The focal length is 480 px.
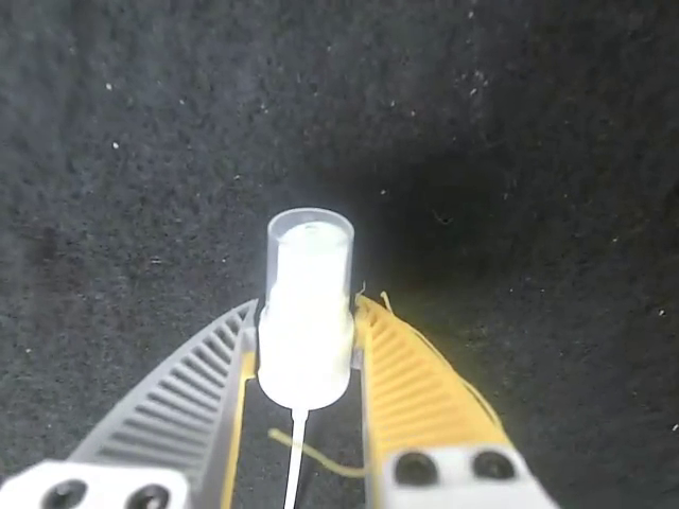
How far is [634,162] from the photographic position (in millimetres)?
114

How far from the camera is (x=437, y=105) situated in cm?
10.6

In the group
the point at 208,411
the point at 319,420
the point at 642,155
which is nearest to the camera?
the point at 208,411

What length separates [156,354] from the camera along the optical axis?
0.142m

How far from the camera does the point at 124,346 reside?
139mm

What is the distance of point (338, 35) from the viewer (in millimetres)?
99

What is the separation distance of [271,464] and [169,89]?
0.422ft

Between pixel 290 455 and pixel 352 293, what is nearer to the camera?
pixel 352 293

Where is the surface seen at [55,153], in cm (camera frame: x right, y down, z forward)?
(-6.2, -2.1, 11.0)

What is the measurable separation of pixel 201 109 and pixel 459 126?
0.058m

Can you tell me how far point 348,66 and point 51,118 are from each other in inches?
2.59

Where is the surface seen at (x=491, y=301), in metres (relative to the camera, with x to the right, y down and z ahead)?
(0.046, 0.015, 0.135)

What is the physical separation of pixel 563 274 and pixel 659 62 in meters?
0.055

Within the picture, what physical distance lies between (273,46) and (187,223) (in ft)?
0.155

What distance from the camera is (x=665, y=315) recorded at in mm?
139

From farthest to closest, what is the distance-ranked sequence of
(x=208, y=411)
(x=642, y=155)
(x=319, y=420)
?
1. (x=319, y=420)
2. (x=642, y=155)
3. (x=208, y=411)

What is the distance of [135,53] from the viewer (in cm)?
10.0

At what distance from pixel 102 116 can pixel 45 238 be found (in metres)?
0.037

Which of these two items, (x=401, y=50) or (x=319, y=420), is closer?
(x=401, y=50)

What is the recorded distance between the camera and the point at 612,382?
0.501 ft

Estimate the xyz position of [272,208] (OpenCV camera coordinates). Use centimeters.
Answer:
(-1.4, -1.0, 11.8)

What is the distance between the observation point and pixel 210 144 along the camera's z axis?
11.0cm
